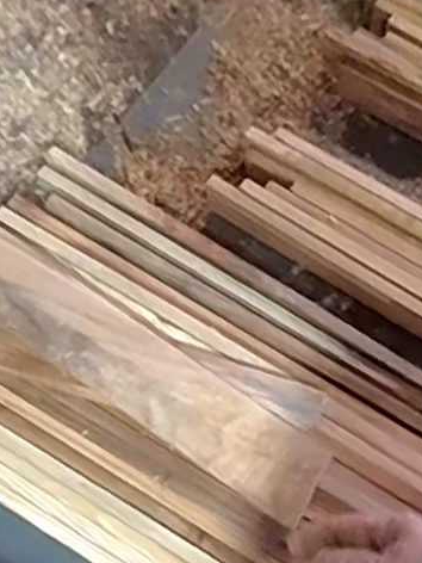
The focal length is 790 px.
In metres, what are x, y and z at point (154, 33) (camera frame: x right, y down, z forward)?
(-0.063, -0.277, 0.948)

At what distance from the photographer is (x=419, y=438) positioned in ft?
2.204

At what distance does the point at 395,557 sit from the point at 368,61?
1.834ft

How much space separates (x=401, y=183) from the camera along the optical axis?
852mm

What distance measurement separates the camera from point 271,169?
0.829 metres

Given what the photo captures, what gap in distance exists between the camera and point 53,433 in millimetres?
693

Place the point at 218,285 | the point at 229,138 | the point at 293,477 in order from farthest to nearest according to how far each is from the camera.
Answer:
1. the point at 229,138
2. the point at 218,285
3. the point at 293,477

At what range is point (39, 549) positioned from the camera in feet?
2.313

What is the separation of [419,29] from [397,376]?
1.299 feet

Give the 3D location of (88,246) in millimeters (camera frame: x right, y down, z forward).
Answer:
(-116, -32, 769)

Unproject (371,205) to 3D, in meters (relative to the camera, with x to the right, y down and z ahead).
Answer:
(0.161, -0.075, 0.796)

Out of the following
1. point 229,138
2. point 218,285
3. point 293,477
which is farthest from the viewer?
point 229,138

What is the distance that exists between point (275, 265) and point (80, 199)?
0.689 feet

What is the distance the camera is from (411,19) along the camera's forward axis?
87.7 centimetres

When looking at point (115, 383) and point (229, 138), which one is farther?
point (229, 138)

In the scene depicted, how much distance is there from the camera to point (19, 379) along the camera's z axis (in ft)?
2.336

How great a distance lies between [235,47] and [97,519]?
1.813 ft

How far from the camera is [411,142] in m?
0.883

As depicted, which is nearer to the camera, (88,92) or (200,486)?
(200,486)

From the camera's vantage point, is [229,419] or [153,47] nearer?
[229,419]

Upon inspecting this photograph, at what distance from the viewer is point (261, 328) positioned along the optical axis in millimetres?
728

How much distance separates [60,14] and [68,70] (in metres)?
0.075

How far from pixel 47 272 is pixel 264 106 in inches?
12.91
